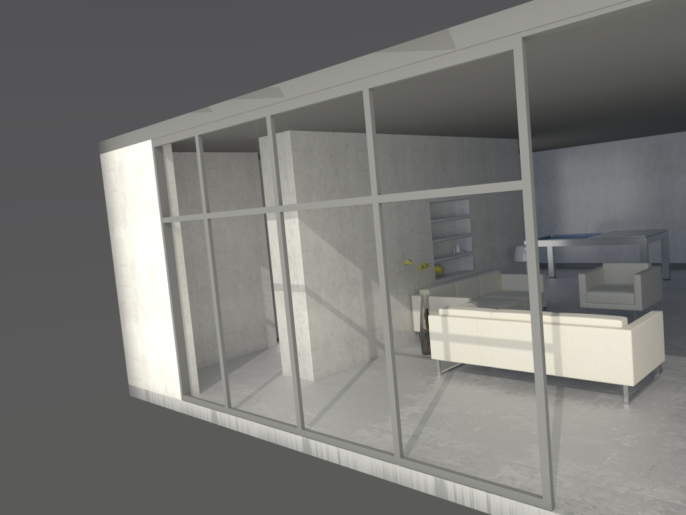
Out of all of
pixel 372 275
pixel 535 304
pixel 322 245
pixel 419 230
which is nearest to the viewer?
pixel 535 304

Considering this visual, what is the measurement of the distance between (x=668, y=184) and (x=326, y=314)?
26.5 ft

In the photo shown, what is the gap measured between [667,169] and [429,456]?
9296 millimetres

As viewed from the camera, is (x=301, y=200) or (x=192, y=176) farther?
(x=192, y=176)

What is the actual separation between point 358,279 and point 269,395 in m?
1.61

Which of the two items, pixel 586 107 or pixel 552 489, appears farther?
pixel 586 107

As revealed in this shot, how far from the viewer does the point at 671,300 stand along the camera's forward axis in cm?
828

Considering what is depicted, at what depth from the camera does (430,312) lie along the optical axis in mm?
6931

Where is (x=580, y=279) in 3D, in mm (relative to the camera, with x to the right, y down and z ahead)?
(3023, 277, 7562)

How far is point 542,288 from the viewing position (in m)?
7.85

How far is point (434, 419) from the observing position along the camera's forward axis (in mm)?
4649

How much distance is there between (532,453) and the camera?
389 centimetres

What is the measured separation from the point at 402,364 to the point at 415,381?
2.06 ft

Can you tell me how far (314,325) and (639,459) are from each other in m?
3.20

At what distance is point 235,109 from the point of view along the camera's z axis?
461cm

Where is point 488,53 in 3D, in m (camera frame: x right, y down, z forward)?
(0.76, -1.06, 3.10)

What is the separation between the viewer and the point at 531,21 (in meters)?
2.91

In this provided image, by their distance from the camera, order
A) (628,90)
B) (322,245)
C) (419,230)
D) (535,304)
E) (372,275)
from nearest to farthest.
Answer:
(535,304) → (628,90) → (322,245) → (372,275) → (419,230)

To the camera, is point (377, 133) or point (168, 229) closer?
point (168, 229)

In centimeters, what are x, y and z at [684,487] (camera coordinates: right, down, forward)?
(190, 127, 330)

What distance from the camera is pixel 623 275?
7.75 meters

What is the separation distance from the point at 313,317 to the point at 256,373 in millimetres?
1052

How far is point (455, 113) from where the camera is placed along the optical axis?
5.68m
